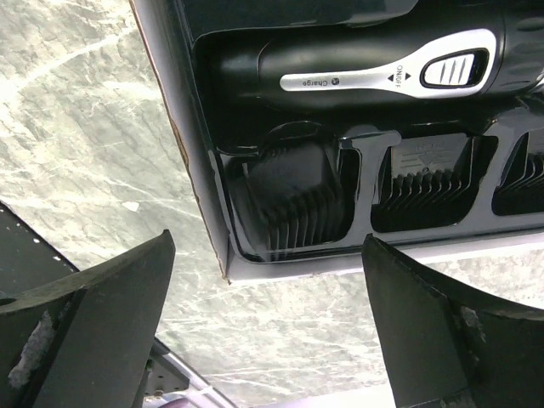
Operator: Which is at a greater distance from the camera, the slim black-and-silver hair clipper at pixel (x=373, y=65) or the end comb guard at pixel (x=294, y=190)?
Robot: the end comb guard
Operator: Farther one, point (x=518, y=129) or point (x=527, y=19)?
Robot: point (x=518, y=129)
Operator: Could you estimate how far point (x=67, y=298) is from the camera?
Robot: 3.1 inches
